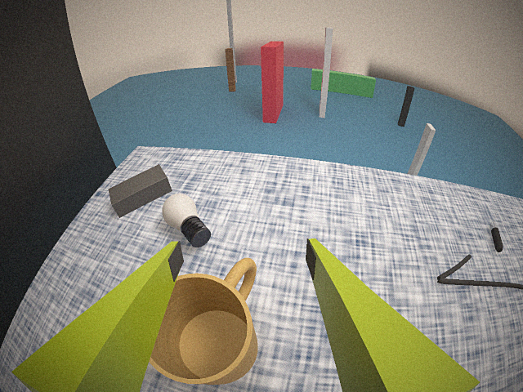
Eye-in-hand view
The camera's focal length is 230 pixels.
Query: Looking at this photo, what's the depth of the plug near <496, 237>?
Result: 21.7 cm
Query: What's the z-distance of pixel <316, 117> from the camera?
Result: 224.2 cm
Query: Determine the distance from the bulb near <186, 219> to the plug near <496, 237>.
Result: 43.8 cm
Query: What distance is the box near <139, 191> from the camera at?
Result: 28.8 cm
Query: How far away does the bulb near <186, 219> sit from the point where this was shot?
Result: 24.2 cm
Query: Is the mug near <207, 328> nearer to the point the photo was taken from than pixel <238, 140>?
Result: Yes
